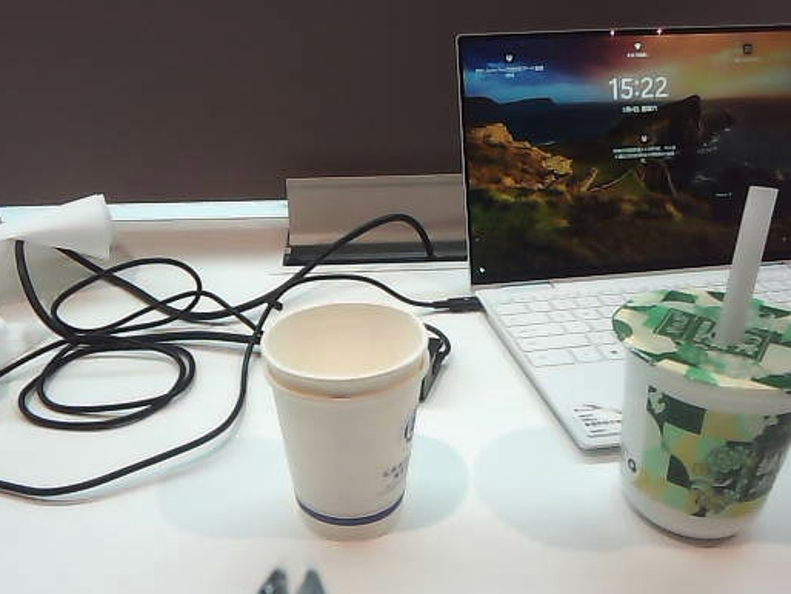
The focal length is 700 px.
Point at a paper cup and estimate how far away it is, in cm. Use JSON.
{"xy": [345, 416], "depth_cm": 28.4}
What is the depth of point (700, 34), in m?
0.567
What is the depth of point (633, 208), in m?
0.572
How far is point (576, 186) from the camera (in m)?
0.565
